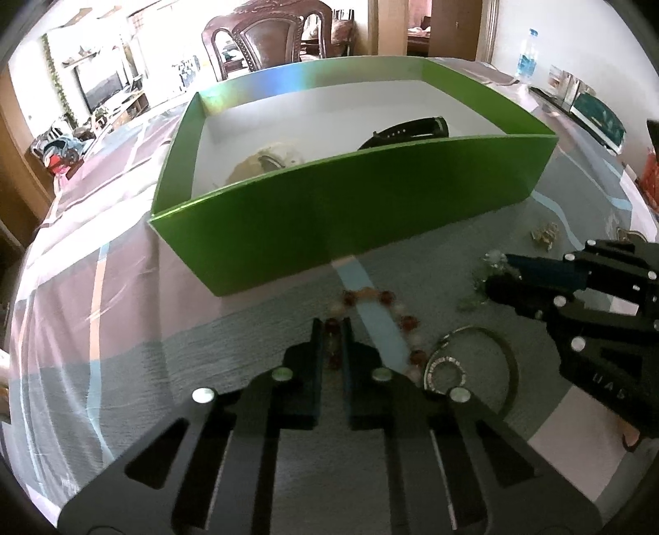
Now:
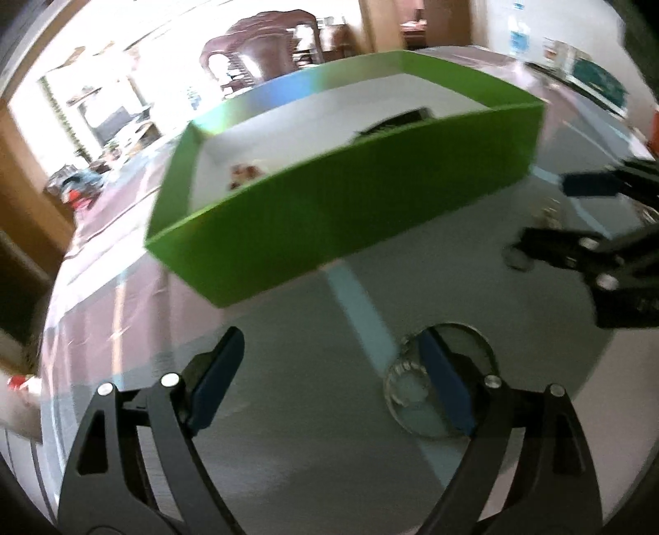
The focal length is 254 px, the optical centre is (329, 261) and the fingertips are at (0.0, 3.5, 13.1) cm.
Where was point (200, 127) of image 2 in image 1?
[207, 102]
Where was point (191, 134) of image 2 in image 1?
[197, 107]
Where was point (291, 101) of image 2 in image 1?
[301, 90]
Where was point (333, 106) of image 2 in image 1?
[343, 101]
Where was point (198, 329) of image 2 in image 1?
[194, 318]
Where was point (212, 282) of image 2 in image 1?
[214, 268]
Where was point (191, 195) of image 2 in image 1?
[194, 171]
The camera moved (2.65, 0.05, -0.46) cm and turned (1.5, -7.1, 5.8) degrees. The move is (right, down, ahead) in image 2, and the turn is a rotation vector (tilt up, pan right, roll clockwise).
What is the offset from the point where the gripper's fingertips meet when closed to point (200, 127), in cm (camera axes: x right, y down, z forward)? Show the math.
Same point in image 1: (207, 102)
Lens distortion: too large to triangulate
Estimated depth ≈ 22.8 cm
Right of the camera ≈ -14.5 cm
Down from the camera ≈ -15.0 cm
From the fingertips = (right, down, depth) − fingertips = (-14.5, -15.0, 22.8) − (0.0, 3.5, 13.1) = (-14.5, -18.5, 9.7) cm
Is that point where the fingertips would close? no
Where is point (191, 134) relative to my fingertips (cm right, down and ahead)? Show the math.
Same point in image 1: (197, 107)
Lens distortion: too large to triangulate
Estimated depth ≈ 22.0 cm
Right of the camera ≈ -15.1 cm
Down from the camera ≈ -13.8 cm
From the fingertips = (right, down, depth) − fingertips = (-15.1, -13.8, 22.0) − (0.0, 3.5, 13.1) = (-15.1, -17.3, 8.9) cm
Is that point where the fingertips would close? no
